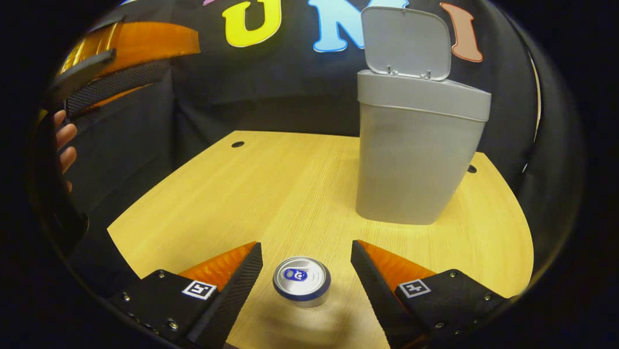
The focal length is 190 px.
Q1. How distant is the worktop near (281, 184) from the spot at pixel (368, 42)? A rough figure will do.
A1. approximately 419 mm

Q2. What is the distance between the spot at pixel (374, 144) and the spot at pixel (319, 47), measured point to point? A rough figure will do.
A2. approximately 477 mm

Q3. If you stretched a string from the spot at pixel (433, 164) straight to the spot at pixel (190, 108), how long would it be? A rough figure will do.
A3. approximately 948 mm

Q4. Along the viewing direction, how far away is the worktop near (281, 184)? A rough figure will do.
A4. approximately 432 mm

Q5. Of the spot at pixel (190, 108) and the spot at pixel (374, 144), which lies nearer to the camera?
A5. the spot at pixel (374, 144)

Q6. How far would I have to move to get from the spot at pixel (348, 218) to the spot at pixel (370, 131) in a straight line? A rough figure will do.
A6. approximately 188 mm

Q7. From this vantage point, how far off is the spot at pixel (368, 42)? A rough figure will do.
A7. approximately 266 mm

